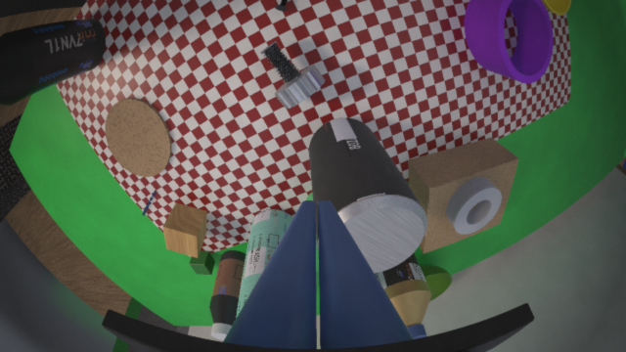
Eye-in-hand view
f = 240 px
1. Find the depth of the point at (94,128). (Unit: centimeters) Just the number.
18.9
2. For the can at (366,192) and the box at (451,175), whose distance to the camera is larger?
box
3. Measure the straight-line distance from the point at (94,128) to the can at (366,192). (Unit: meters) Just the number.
0.301
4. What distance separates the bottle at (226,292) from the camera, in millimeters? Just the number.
245
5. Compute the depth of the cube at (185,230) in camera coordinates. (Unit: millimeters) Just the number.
227
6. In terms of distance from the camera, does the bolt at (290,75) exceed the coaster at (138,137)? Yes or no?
no
